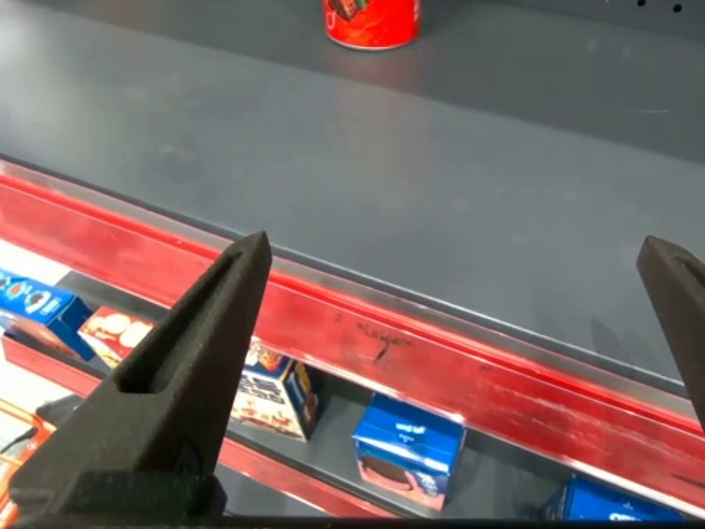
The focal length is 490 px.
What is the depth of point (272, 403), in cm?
46.5
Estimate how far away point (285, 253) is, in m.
0.20
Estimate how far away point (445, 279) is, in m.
0.19
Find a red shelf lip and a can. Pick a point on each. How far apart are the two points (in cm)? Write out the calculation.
Red shelf lip: at (623, 435), depth ~ 17.1 cm
Can: at (369, 24), depth ~ 29.2 cm
Offset in the image plane ~ 23.0 cm
Depth offset = 29.2 - 17.1 = 12.1 cm
Straight-line distance = sqrt(offset in the image plane**2 + depth offset**2) = sqrt(23.0**2 + 12.1**2) = 26.0 cm
